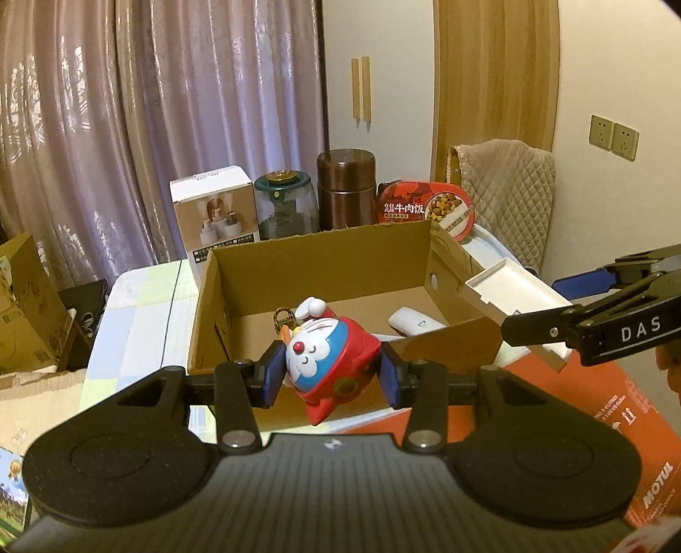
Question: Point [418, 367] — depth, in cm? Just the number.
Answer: 10.4

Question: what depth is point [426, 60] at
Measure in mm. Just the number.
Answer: 592

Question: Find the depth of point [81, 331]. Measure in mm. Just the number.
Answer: 1036

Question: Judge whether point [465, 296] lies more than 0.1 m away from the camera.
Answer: Yes.

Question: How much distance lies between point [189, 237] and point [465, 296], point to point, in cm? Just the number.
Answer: 42.9

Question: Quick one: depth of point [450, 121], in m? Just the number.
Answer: 0.645

